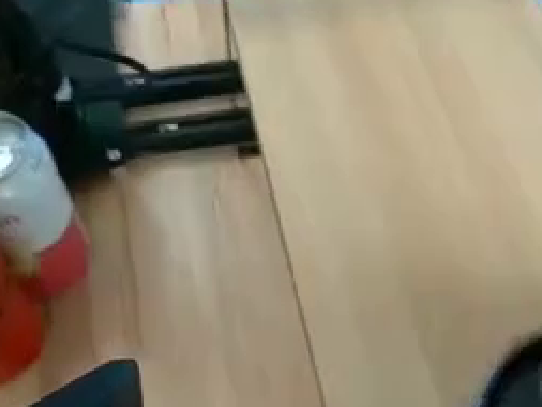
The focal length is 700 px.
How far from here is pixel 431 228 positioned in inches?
13.25

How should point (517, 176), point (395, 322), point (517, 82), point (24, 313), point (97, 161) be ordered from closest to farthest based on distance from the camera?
1. point (395, 322)
2. point (517, 176)
3. point (517, 82)
4. point (24, 313)
5. point (97, 161)

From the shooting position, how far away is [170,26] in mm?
655

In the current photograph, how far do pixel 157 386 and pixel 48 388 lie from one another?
6.9 centimetres

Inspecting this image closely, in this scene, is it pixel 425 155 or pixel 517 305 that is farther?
pixel 425 155

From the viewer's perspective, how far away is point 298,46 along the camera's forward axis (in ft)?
1.372

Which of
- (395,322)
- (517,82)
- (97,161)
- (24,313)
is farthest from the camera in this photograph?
(97,161)

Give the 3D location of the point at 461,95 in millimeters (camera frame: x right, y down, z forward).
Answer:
(108, -60, 391)

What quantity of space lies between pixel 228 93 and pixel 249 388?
0.262m

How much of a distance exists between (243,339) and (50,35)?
226 mm

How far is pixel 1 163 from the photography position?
1.323 ft

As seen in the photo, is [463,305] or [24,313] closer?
[463,305]

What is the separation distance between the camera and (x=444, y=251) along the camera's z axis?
328 mm

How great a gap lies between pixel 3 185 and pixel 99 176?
15.3 centimetres

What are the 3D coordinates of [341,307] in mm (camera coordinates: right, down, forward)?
(33, 48, 313)

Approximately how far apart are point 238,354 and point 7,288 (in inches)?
5.84

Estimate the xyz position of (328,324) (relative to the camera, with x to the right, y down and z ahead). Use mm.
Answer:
(26, 55, 308)

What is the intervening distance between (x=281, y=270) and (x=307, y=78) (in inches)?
6.01

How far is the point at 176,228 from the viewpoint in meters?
0.521

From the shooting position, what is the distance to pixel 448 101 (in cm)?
38.8

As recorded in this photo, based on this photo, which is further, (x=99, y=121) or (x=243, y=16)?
(x=99, y=121)

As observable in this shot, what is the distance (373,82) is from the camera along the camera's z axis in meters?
0.398

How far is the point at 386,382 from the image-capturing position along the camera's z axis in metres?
0.290
